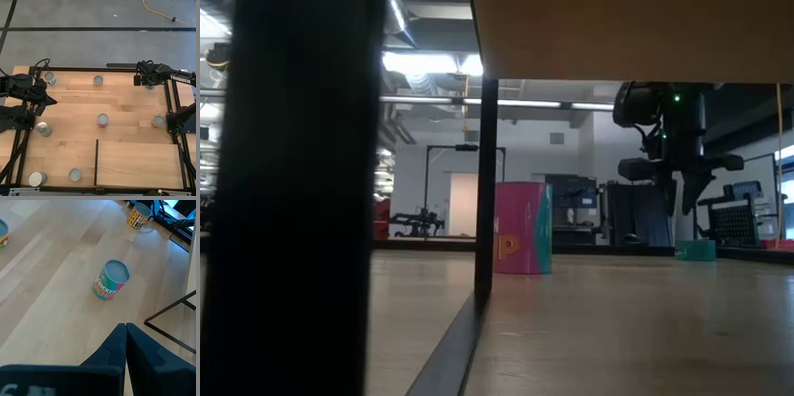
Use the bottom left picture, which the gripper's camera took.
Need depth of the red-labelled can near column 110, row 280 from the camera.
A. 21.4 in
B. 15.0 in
B.
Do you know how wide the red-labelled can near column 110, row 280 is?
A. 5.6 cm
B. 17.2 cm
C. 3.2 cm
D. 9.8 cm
A.
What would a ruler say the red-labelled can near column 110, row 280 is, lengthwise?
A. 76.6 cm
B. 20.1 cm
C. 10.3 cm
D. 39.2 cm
C.
